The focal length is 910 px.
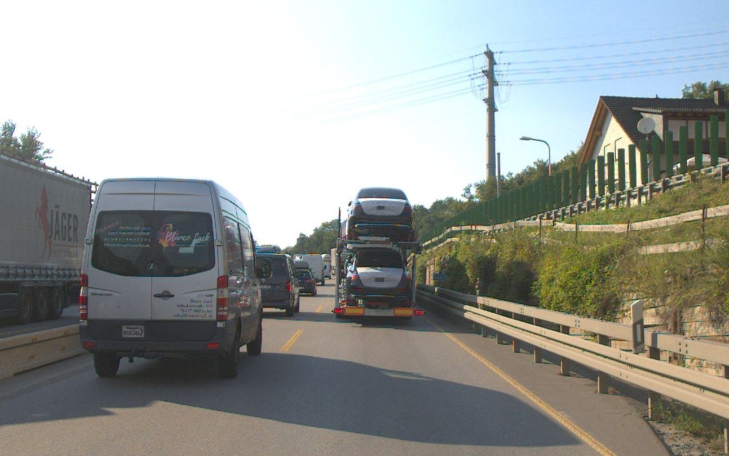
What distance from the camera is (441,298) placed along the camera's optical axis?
29.7m

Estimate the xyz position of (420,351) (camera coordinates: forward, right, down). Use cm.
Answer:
(1771, 111, 230)

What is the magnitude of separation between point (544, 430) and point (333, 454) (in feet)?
7.83

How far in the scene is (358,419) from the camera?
9.45m

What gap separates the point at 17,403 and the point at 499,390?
19.4 feet

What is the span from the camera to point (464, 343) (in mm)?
19529

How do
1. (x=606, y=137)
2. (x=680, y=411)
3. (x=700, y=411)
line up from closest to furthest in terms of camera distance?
(x=700, y=411) < (x=680, y=411) < (x=606, y=137)

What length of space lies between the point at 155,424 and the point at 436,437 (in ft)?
9.05

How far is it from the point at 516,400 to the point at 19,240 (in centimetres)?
1626

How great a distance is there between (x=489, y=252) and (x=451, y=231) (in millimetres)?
16652

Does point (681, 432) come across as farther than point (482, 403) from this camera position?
No

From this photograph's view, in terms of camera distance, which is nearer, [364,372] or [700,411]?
[700,411]

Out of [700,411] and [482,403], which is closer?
[700,411]

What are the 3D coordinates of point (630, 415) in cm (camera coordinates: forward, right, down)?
(1000, 296, 199)

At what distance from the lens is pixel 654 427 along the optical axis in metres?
9.20

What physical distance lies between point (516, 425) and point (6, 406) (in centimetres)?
561

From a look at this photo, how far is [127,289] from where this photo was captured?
36.5 ft

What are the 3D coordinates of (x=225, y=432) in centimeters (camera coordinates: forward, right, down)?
(861, -132, 185)

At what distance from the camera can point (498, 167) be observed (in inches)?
2941

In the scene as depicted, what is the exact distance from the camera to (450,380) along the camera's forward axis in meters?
12.9

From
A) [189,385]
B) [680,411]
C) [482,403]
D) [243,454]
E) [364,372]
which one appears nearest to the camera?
[243,454]

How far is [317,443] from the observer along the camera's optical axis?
810 cm

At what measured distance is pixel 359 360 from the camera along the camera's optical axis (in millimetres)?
15846
